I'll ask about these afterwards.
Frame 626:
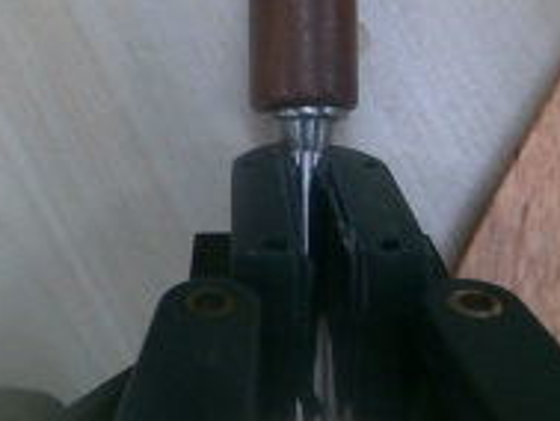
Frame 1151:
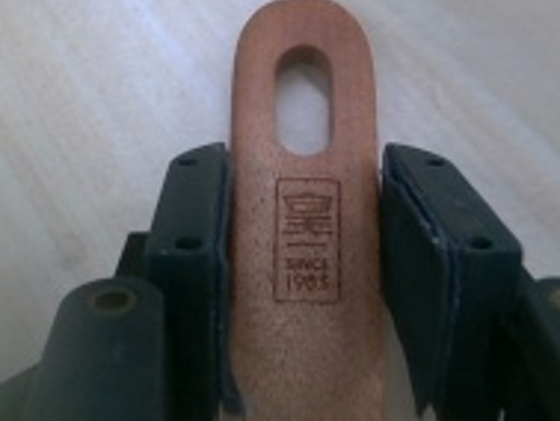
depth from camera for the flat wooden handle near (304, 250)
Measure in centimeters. approx. 8.9 cm
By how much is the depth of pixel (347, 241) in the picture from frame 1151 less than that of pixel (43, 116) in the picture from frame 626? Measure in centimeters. 2.5 cm
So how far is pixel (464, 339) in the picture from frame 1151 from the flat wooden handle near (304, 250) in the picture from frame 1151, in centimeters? approx. 2.4 cm
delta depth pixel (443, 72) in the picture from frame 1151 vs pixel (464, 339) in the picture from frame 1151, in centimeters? approx. 4.3 cm
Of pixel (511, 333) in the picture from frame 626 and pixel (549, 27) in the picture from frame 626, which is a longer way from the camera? pixel (549, 27) in the picture from frame 626
